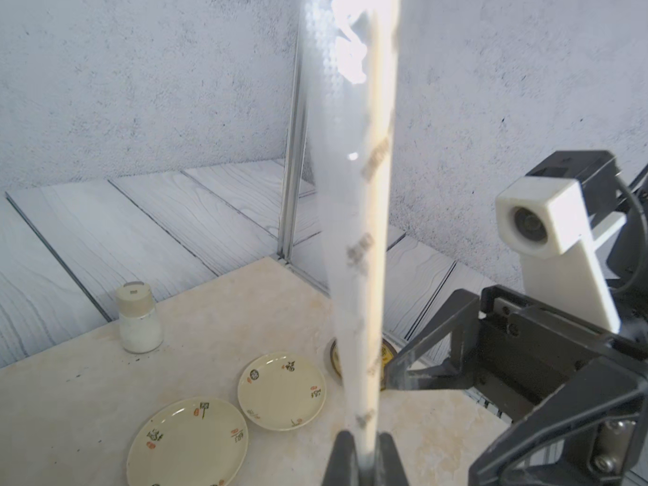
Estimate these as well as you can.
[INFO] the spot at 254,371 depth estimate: 22.5 in.
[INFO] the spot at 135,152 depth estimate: 22.6 in.
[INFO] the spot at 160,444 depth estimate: 17.8 in.
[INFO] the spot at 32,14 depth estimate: 16.8 in.
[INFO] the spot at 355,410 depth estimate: 2.8 in.
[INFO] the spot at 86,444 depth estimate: 17.6 in.
